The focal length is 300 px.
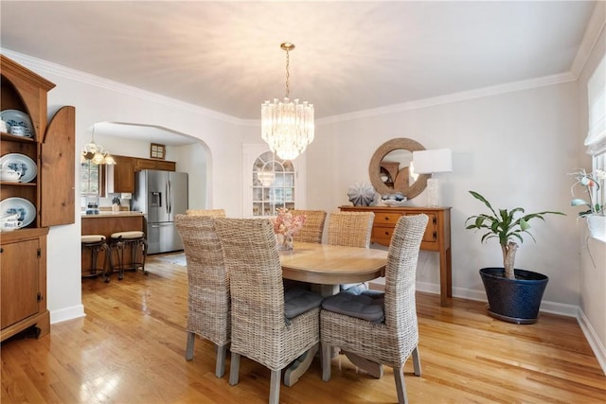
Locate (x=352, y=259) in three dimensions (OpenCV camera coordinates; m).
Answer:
(0.34, 0.40, 2.07)

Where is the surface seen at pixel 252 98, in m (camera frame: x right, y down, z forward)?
(-0.62, -1.27, 3.70)

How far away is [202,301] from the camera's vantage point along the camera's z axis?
6.84 feet

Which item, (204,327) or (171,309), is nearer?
(204,327)

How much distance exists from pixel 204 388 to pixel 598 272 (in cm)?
292

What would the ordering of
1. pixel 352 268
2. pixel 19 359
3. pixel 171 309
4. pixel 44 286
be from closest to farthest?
pixel 352 268, pixel 19 359, pixel 44 286, pixel 171 309

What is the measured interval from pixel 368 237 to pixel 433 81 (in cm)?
183

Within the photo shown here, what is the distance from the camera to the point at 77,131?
2951 mm

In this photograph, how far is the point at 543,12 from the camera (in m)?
2.00

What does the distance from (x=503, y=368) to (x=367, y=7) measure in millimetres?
2581

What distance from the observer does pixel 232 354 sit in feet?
6.25

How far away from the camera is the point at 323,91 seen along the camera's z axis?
3449 mm

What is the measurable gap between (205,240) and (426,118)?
10.3 feet

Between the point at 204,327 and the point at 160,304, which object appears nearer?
the point at 204,327

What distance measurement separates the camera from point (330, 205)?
4.57 m

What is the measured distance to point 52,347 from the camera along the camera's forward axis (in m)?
2.34

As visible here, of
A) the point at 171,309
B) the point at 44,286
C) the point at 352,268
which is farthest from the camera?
the point at 171,309

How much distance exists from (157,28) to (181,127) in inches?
71.3

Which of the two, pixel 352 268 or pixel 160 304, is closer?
pixel 352 268

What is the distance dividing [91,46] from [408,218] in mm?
2790

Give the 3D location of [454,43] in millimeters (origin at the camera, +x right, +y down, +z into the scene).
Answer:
(1215, -1264, 2404)

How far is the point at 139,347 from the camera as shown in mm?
2357

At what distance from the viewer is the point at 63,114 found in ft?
9.07
